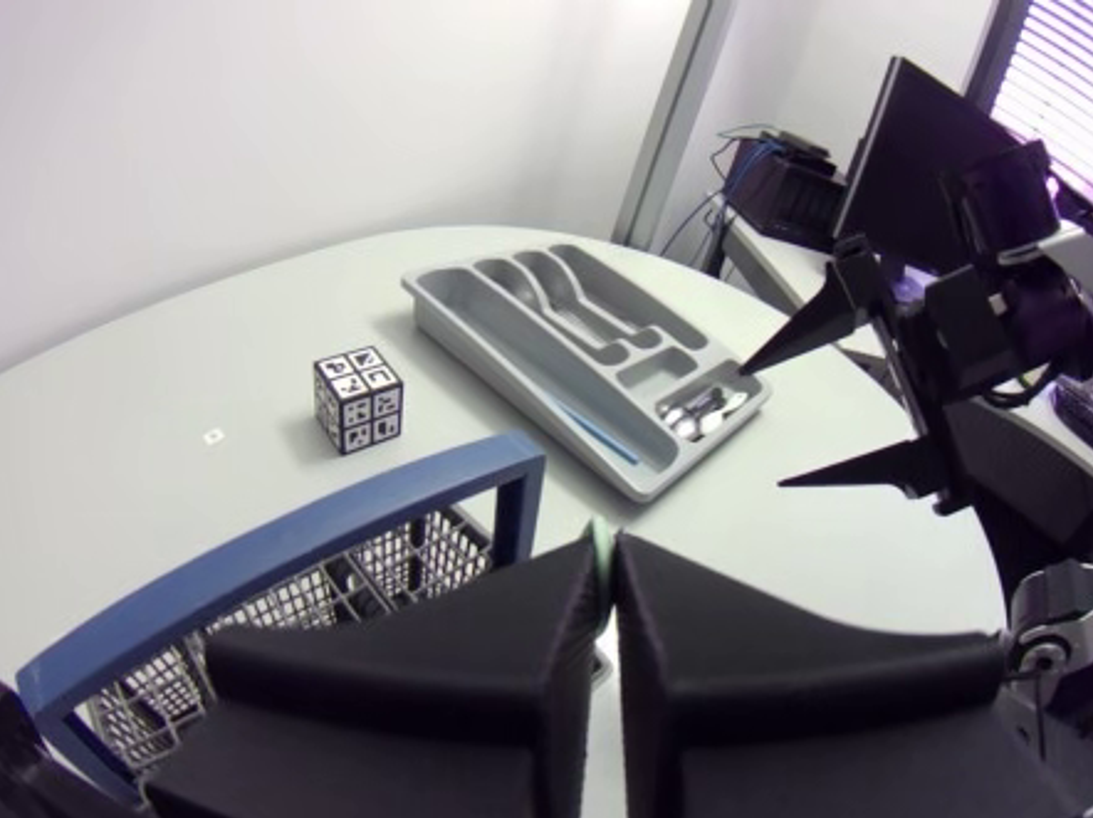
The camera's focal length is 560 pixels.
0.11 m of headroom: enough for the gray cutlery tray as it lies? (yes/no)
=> Yes.
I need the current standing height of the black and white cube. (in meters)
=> ~0.060 m.
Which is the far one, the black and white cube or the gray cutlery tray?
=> The gray cutlery tray.
